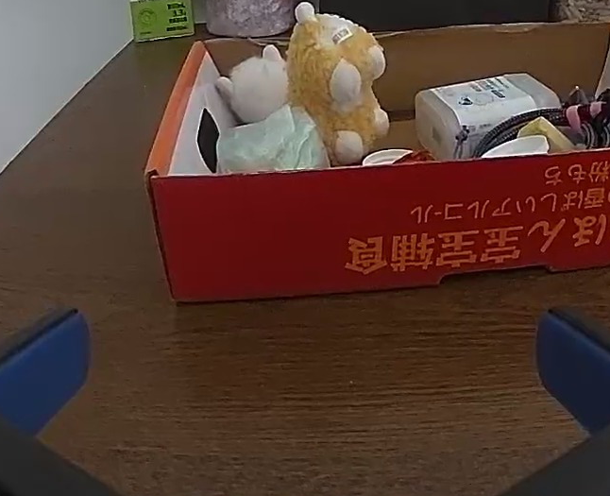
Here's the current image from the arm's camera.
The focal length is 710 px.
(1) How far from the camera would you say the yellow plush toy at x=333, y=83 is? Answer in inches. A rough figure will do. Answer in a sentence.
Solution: The yellow plush toy at x=333, y=83 sits 16 in from the camera.
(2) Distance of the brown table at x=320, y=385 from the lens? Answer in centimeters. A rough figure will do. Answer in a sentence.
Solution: In camera coordinates, the brown table at x=320, y=385 has a depth of 30 cm.
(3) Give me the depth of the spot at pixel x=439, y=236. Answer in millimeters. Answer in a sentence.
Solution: The camera is separated from the spot at pixel x=439, y=236 by 330 mm.
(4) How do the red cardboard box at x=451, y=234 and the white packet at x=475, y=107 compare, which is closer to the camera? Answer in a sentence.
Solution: Depth-wise, of the red cardboard box at x=451, y=234 and the white packet at x=475, y=107, the nearer is the red cardboard box.
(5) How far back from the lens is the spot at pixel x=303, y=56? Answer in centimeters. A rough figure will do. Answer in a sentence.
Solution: The z-distance from the camera to the spot at pixel x=303, y=56 is 41 cm.
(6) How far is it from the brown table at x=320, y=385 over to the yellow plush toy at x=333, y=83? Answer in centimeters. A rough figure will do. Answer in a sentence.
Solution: The 3D distance between the brown table at x=320, y=385 and the yellow plush toy at x=333, y=83 comes to 19 cm.
